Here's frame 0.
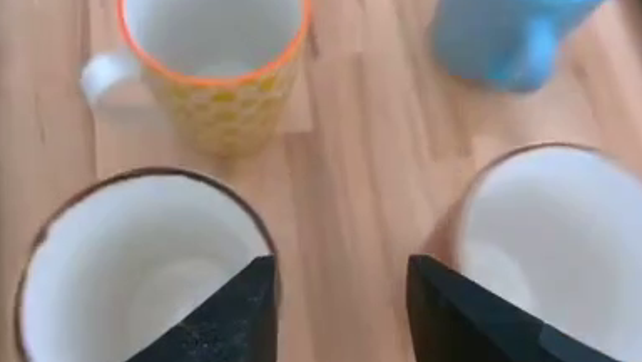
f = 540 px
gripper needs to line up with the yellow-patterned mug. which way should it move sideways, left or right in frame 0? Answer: Left.
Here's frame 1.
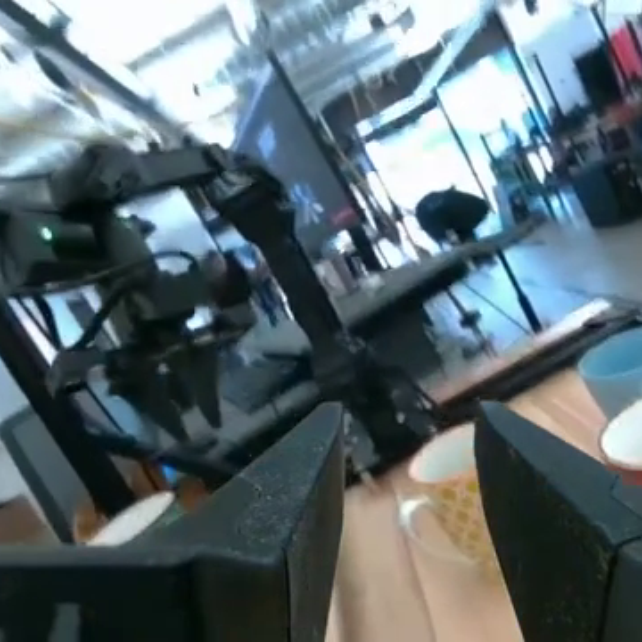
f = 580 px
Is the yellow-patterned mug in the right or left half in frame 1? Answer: Right.
